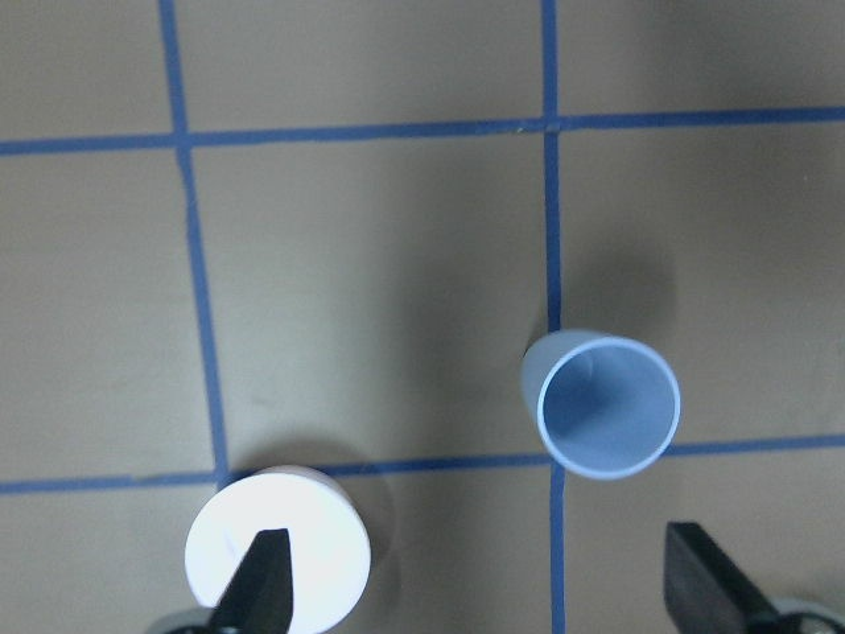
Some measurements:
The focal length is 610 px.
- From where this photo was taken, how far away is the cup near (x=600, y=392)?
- Estimated at 44 cm.
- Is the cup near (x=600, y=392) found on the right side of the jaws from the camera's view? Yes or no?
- Yes
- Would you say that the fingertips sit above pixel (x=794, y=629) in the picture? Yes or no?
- Yes.
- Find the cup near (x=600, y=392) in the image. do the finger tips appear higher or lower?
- The finger tips are lower in the image.
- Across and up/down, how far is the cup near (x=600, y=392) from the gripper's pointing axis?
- Move 11 cm to the right and 3 cm down.
